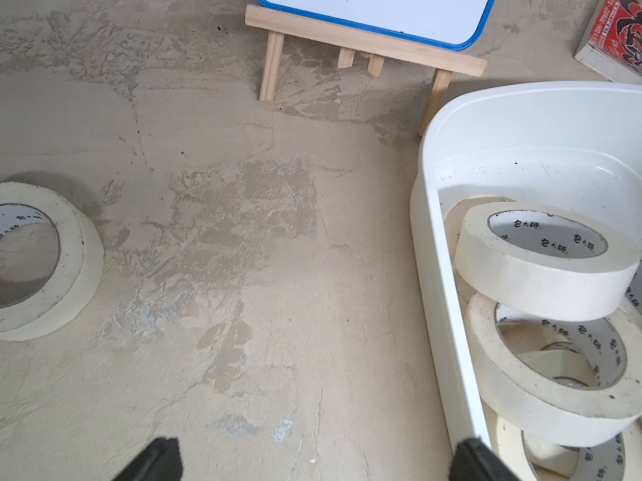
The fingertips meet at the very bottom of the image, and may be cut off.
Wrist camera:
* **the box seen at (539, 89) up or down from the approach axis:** up
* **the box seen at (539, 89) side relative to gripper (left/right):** right
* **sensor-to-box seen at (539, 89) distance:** 304 mm
